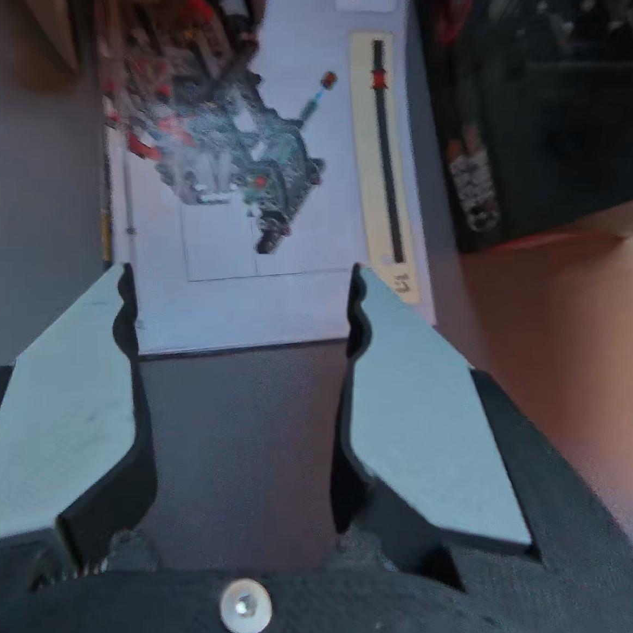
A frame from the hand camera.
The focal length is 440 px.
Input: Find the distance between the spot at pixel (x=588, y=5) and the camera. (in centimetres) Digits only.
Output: 13.5
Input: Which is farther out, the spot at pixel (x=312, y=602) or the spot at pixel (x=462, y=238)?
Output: spot at pixel (x=462, y=238)
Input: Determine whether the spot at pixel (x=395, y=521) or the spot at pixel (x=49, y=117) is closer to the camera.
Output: spot at pixel (x=395, y=521)
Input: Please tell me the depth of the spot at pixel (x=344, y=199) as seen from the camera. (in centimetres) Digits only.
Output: 18.5
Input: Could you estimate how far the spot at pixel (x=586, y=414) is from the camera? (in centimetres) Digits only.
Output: 21.7
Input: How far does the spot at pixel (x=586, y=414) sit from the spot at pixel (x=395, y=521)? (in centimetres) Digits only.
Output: 18.2
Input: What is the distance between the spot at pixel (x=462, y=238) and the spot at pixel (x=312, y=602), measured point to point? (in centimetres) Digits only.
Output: 17.1
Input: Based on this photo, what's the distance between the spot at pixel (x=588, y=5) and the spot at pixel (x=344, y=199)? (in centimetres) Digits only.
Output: 9.0
